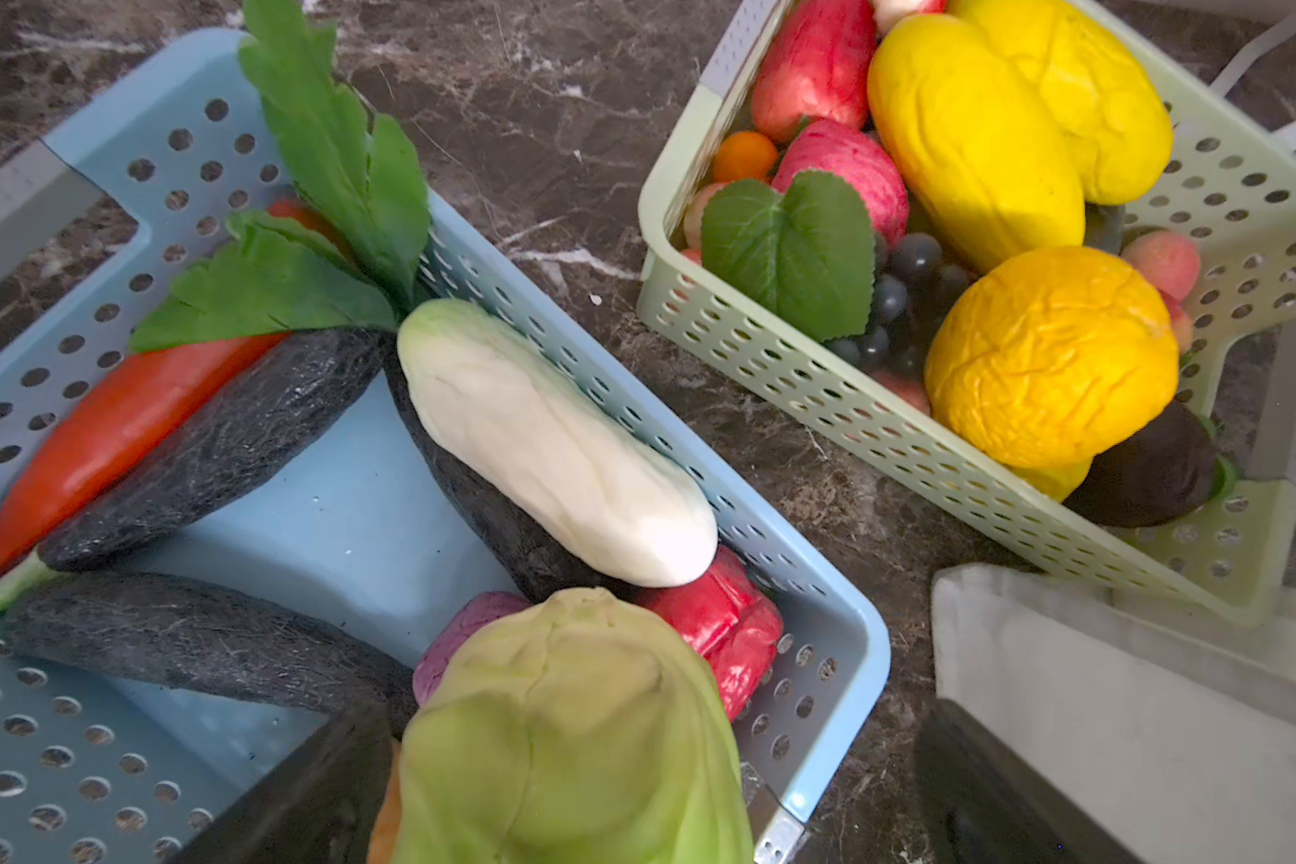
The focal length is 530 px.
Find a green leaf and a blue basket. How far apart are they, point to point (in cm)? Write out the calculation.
Green leaf: at (789, 246), depth: about 20.1 cm
Blue basket: at (62, 773), depth: about 16.9 cm
Difference in the image plane: about 29.3 cm
Depth difference = 20.1 - 16.9 = 3.2 cm
Distance = sqrt(difference in the image plane^2 + depth difference^2) = sqrt(29.3^2 + 3.2^2) = 29.5 cm
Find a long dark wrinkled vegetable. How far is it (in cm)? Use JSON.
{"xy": [152, 628], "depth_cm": 18.6}
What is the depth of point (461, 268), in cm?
18.8
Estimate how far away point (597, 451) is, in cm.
17.6
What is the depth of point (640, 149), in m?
0.28
